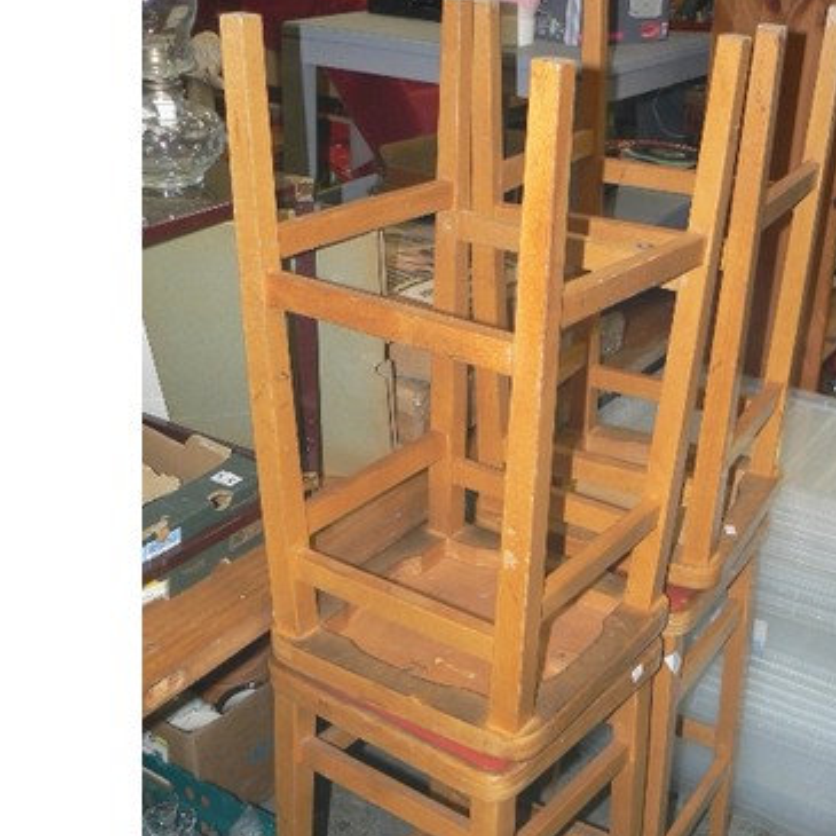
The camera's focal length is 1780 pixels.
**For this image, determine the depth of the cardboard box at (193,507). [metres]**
2.286 m

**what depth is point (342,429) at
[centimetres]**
270.5 cm

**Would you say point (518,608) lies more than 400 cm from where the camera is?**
No

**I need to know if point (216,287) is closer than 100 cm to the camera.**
No

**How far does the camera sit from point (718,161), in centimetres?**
201.6 cm

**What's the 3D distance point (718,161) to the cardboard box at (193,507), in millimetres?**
809 mm

